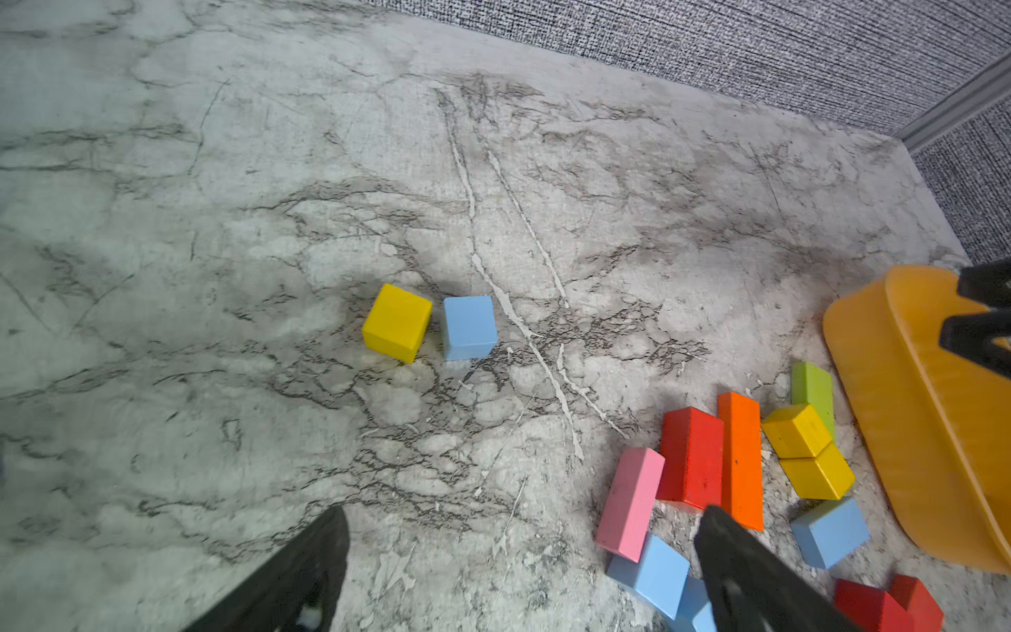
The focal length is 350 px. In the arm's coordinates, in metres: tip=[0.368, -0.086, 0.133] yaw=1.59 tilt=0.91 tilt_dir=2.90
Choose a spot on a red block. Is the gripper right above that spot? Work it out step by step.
Red block: pixel (693, 431)
Spot straight below the gripper: (448, 500)
Gap right in the image ≈ 0.153 m
Gap up in the image ≈ 0.038 m
Image right, in the arm's axes = (cos(yaw), sin(yaw)) = (cos(1.59), sin(1.59)) = (-0.019, 1.000)
Image up, in the arm's axes = (-sin(yaw), cos(yaw)) = (-1.000, -0.019)
Move = gap right · image right + gap up · image up = 0.153 · (-0.019, 1.000) + 0.038 · (-1.000, -0.019) = (-0.041, 0.152) m
New position = tip + move = (0.368, -0.086) + (-0.041, 0.152) = (0.327, 0.066) m
Distance to move = √((-0.041)² + 0.152²) = 0.157 m
Lined up (within 0.02 m)? 0.157 ≥ 0.02, so no
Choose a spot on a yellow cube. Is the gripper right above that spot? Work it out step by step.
Yellow cube: pixel (395, 325)
Spot straight below the gripper: (448, 500)
Gap right in the image ≈ -0.039 m
Gap up in the image ≈ 0.084 m
Image right, in the arm's axes = (cos(yaw), sin(yaw)) = (cos(1.59), sin(1.59)) = (-0.019, 1.000)
Image up, in the arm's axes = (-sin(yaw), cos(yaw)) = (-1.000, -0.019)
Move = gap right · image right + gap up · image up = -0.039 · (-0.019, 1.000) + 0.084 · (-1.000, -0.019) = (-0.083, -0.041) m
New position = tip + move = (0.368, -0.086) + (-0.083, -0.041) = (0.285, -0.127) m
Distance to move = √((-0.083)² + (-0.041)²) = 0.093 m
Lined up (within 0.02 m)? 0.093 ≥ 0.02, so no
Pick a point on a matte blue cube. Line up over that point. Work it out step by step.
Matte blue cube: pixel (654, 578)
Spot straight below the gripper: (448, 500)
Gap right in the image ≈ 0.110 m
Gap up in the image ≈ -0.036 m
Image right, in the arm's axes = (cos(yaw), sin(yaw)) = (cos(1.59), sin(1.59)) = (-0.019, 1.000)
Image up, in the arm's axes = (-sin(yaw), cos(yaw)) = (-1.000, -0.019)
Move = gap right · image right + gap up · image up = 0.110 · (-0.019, 1.000) + (-0.036) · (-1.000, -0.019) = (0.034, 0.111) m
New position = tip + move = (0.368, -0.086) + (0.034, 0.111) = (0.402, 0.025) m
Distance to move = √(0.034² + 0.111²) = 0.116 m
Lined up to begin with (within 0.02 m)? 0.116 ≥ 0.02, so no
